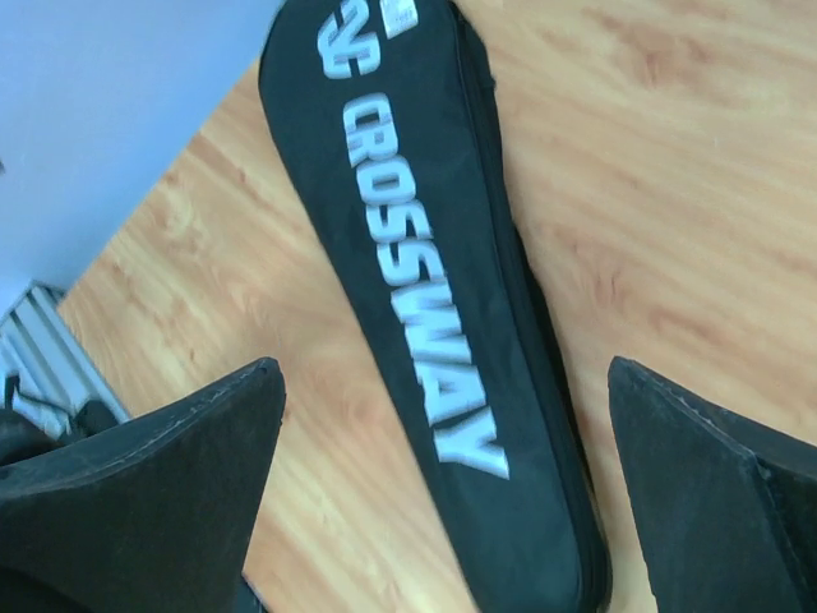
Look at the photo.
To grasp the bag at (378, 101), the jaws have to slide left.
The bag at (378, 101) has a depth from the camera of 51.6 cm.
